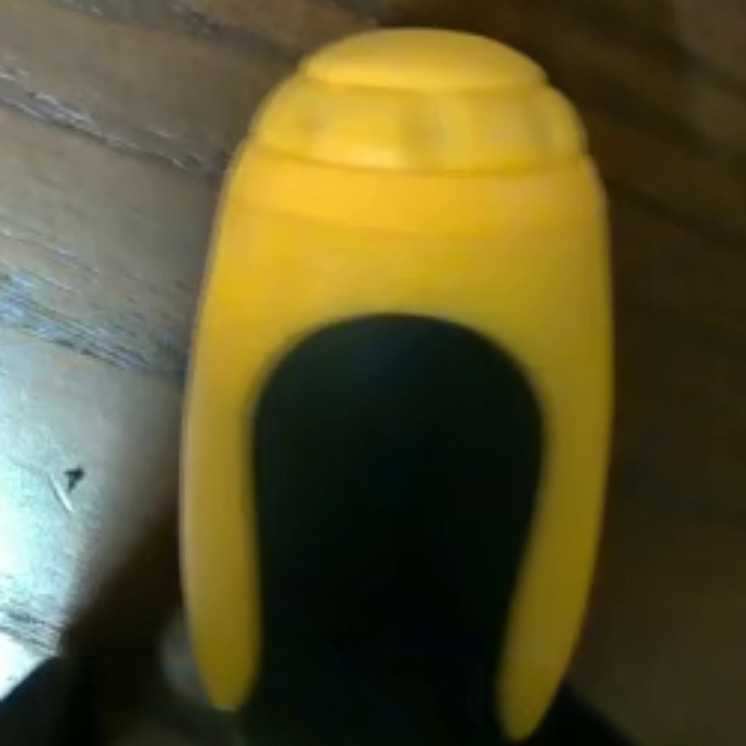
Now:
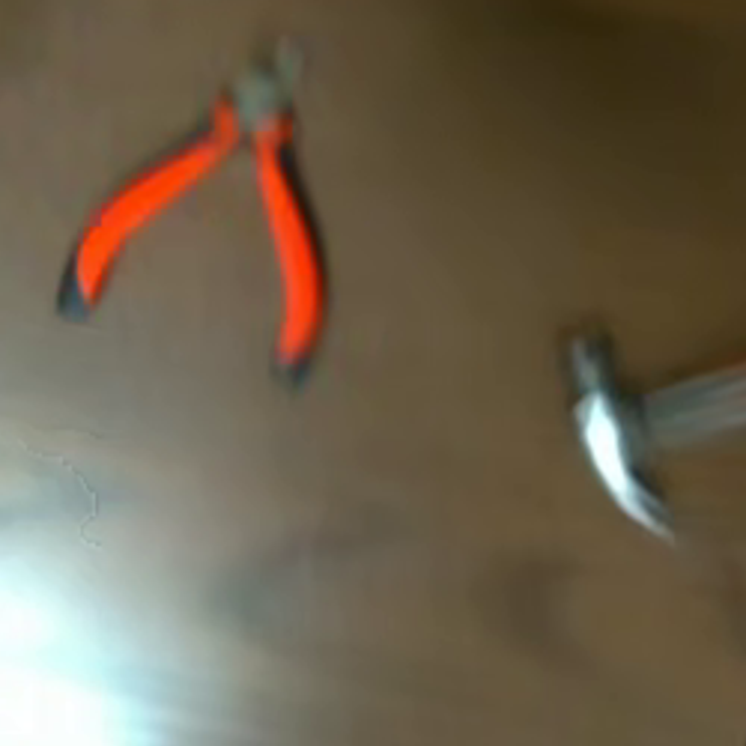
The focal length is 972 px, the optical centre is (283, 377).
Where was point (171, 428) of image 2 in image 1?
out of view
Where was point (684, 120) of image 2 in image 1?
out of view
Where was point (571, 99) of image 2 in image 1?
out of view
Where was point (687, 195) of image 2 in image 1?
out of view
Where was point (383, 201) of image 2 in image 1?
out of view
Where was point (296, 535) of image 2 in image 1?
out of view
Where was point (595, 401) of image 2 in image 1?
out of view
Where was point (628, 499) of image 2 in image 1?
out of view
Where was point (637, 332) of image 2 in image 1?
out of view
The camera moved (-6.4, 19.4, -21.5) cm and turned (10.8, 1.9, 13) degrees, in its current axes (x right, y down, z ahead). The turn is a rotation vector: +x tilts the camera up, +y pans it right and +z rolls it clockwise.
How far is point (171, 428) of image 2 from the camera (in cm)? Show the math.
Match in image 1: out of view, so can't triangulate
Depth ≈ 31.5 cm
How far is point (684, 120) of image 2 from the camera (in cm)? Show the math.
Match in image 1: out of view, so can't triangulate
Depth ≈ 31.3 cm
